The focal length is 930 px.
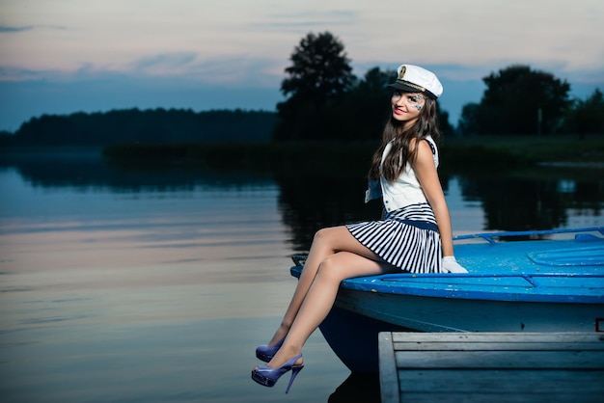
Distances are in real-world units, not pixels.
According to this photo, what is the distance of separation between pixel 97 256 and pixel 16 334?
418 centimetres

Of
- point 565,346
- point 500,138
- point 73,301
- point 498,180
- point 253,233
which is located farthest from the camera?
point 500,138

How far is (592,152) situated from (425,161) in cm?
3981

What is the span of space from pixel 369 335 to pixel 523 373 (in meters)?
1.56

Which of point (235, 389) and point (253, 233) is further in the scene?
point (253, 233)

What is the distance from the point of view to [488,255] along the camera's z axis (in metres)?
5.97

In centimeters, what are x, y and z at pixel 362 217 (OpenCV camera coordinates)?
(100, 26, 1540)

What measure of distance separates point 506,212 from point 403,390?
13.3 m

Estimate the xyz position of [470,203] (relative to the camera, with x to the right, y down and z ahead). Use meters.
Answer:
(3.35, 0.05, 18.55)

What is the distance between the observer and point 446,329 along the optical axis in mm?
4883

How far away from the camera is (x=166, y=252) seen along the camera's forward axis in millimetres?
11484

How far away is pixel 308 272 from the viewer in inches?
195

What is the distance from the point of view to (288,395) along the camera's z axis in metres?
5.29

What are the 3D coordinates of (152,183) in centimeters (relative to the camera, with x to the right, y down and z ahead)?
(-491, -59, 3064)

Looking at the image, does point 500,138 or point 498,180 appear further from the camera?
point 500,138

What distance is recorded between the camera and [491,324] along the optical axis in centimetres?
483

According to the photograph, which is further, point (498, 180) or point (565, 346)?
point (498, 180)

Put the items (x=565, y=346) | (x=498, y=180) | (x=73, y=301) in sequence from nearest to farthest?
(x=565, y=346)
(x=73, y=301)
(x=498, y=180)

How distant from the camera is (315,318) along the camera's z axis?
189 inches

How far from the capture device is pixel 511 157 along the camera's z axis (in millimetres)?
42969

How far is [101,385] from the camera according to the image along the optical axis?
5.49m

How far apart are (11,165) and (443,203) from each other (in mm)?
67726

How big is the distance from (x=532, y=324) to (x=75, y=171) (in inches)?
1815
